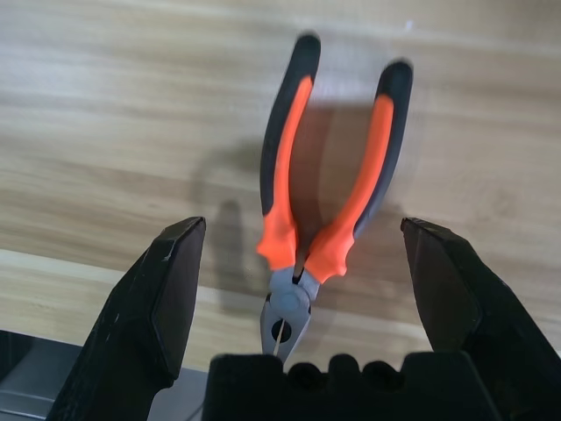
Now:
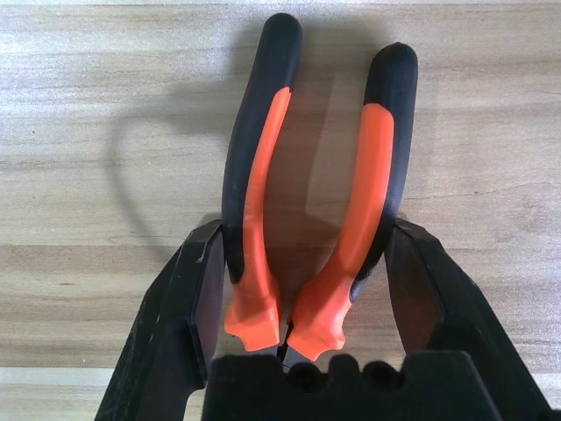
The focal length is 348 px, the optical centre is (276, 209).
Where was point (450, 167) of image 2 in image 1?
[437, 158]
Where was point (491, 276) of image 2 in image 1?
hidden
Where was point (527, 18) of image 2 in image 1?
[495, 54]
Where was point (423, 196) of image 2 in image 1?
[415, 178]
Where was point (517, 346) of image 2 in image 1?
hidden
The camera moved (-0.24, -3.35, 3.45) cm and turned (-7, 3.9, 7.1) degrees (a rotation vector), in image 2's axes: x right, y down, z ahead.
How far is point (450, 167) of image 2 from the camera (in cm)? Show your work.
Same point in image 1: (437, 158)
Lens distortion: small
Without the rotation = (437, 158) rotated by (7, -3.9, -7.1) degrees = (403, 97)
Disparity in y = 97 − 167 = -70 px
Pixels from centre = 97 − 209 = -112 px
Depth = (focal length × move down − pixels from centre × move ahead) / disparity = (348 × (-3.35) − (-112) × 3.45) / (-70) = (-1165.8 − (-386.4)) / (-70) = -779.4 / (-70) = 11.1 cm
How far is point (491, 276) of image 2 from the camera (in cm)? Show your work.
Same point in image 1: hidden, so can't triangulate
Depth by eye ≈ 12.1 cm
